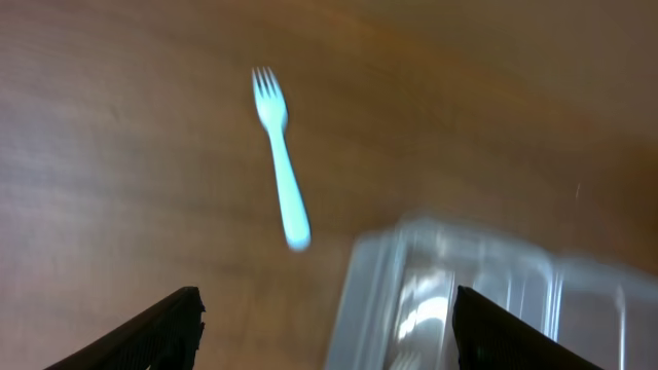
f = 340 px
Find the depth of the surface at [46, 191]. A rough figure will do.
242 mm.
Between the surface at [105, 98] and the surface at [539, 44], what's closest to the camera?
the surface at [105, 98]
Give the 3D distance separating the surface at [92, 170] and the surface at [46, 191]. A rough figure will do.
Looks like 32 mm.
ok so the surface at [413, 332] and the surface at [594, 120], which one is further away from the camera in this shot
Farther: the surface at [594, 120]
